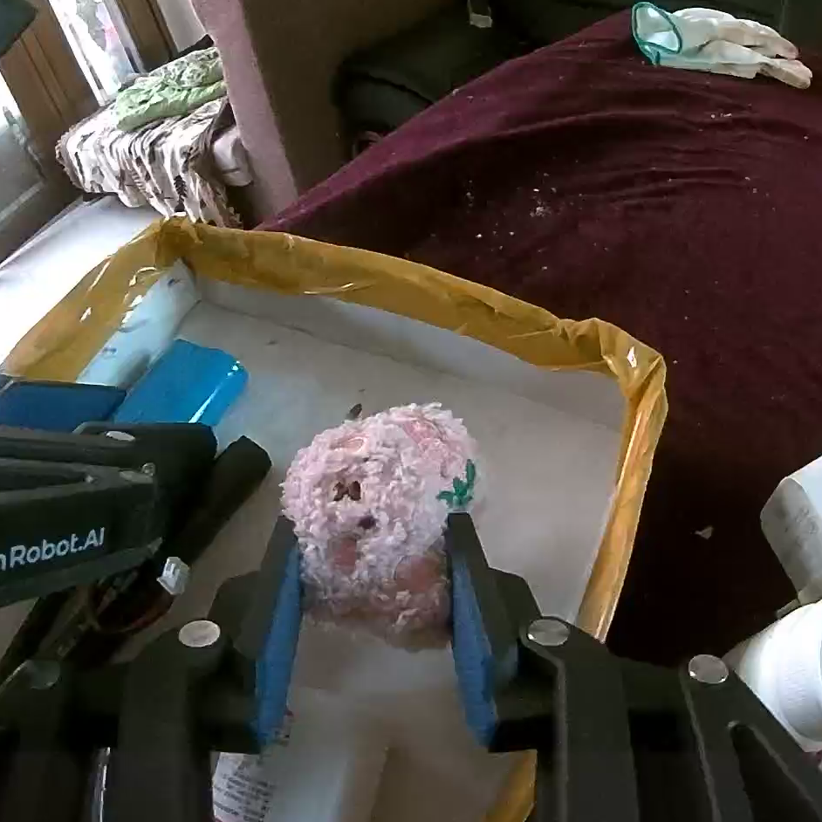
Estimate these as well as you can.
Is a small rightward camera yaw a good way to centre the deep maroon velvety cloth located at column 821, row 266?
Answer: yes
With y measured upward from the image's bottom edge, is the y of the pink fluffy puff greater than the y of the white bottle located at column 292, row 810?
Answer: yes
